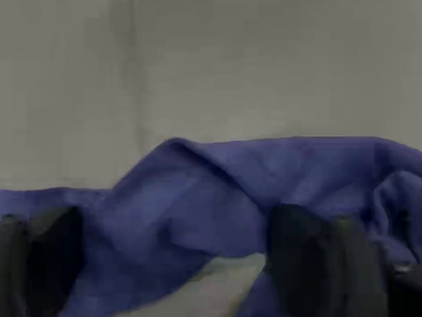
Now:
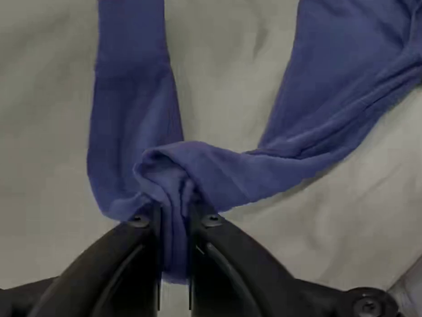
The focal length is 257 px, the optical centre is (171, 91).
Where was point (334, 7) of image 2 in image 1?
moved
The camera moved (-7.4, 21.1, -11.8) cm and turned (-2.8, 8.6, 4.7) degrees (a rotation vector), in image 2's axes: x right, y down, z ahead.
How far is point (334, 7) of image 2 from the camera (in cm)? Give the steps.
Same point in image 1: it moved, so can't triangulate
Depth ≈ 14.5 cm
